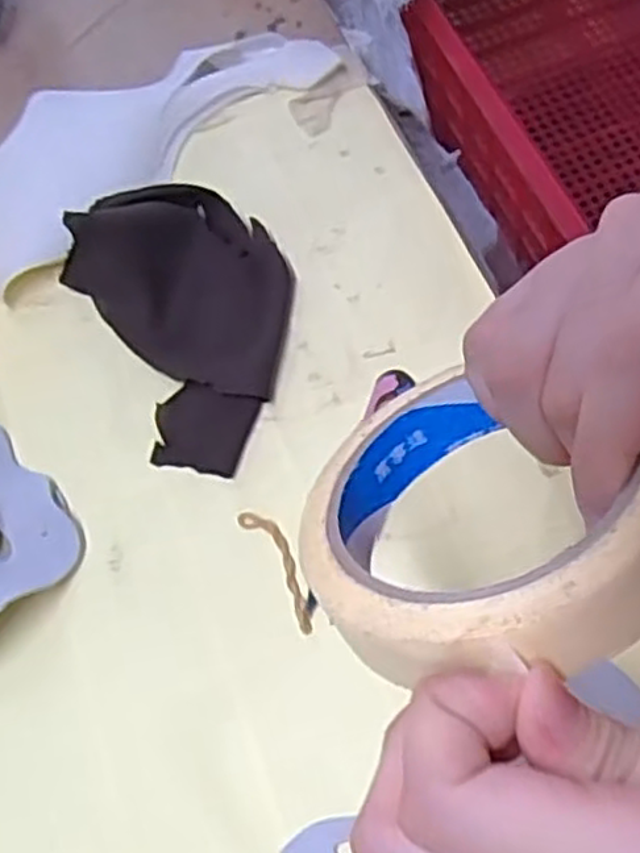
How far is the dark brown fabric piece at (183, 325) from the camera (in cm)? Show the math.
Edge pixels: (178, 184), (178, 468)
Real size ~ 11.9 cm
Size in pixels = 468 - 184 = 284 px
Focal length ~ 870 px
Depth = focal length * real size / size in pixels = 870 * 11.9 / 284 = 36.5 cm
